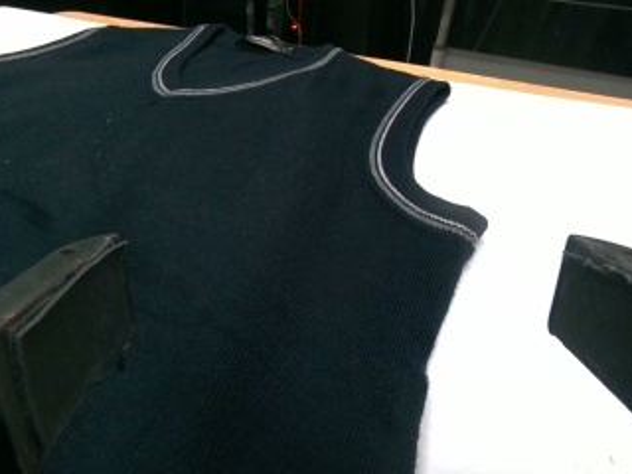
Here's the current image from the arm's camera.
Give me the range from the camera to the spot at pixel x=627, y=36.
1387 mm.
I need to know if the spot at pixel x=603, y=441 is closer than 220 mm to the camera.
Yes.
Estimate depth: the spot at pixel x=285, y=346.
151 mm.
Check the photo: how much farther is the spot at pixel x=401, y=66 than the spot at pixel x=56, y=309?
417 mm.
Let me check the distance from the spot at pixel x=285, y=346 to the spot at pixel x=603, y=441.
105 mm.
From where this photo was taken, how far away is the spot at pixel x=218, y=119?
294 mm.
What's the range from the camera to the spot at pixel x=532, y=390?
149 mm.
